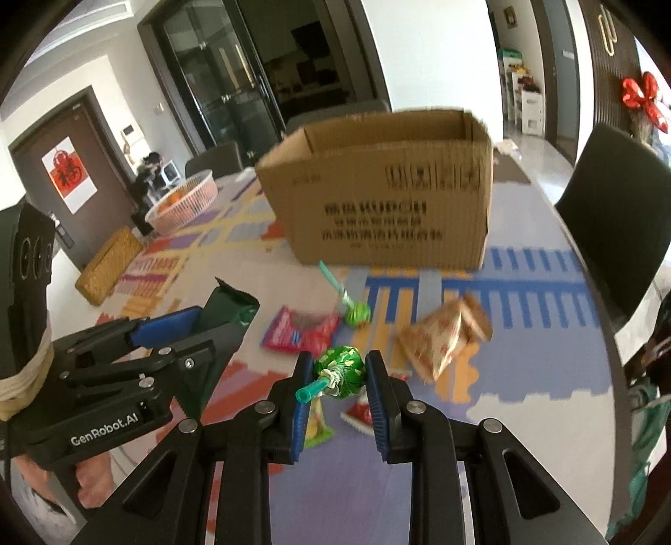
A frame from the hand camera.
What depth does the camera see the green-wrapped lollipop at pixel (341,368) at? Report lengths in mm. 108 millimetres from the camera.
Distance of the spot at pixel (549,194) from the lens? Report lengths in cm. Depth: 138.0 centimetres.
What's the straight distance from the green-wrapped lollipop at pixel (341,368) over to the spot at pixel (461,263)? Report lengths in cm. Roughly 21.2 centimetres.
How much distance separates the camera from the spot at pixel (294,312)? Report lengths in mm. 278 millimetres or so.
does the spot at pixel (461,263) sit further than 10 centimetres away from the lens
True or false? true
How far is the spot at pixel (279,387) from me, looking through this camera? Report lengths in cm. Maybe 8.7 centimetres.
